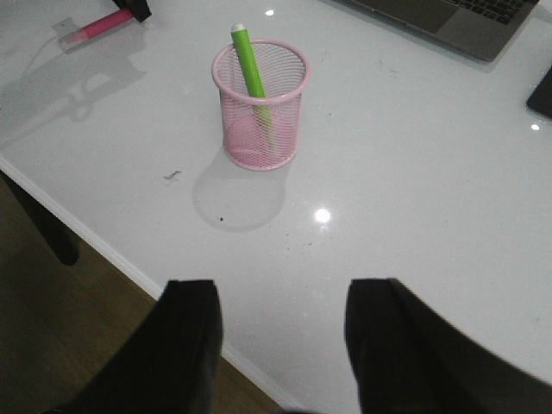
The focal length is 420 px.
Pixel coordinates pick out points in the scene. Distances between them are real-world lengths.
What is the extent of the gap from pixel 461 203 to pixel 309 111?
19.6 centimetres

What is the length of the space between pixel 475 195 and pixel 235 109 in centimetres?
26.1

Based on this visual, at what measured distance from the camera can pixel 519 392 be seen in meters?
0.068

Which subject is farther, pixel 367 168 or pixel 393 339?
pixel 367 168

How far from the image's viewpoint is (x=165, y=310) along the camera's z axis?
0.097m

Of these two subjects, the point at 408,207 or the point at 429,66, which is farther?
the point at 429,66

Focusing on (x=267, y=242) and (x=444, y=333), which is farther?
(x=267, y=242)

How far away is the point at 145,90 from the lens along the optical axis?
0.515 m

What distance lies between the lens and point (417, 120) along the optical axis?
49.9cm

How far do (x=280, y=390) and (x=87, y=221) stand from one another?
0.236 m

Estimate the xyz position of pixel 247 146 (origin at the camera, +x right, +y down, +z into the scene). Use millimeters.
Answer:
(-26, -51, 421)

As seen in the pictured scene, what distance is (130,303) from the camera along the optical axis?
3.898 feet

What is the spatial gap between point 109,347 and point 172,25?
34.37 inches

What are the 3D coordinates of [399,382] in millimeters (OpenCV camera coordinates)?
(23, 34, 78)

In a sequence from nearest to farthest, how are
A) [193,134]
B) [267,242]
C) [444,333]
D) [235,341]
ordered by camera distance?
1. [444,333]
2. [235,341]
3. [267,242]
4. [193,134]

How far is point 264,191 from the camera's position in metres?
0.435

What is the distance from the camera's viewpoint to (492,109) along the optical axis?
514 mm

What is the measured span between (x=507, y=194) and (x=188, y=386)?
1.471 feet

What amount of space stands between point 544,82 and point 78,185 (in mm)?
568

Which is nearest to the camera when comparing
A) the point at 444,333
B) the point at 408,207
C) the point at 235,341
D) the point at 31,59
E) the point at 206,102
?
the point at 444,333

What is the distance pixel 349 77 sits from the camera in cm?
54.0

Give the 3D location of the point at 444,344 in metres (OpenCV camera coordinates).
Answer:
(0.033, 0.028, 0.082)

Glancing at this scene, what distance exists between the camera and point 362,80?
53.6 cm
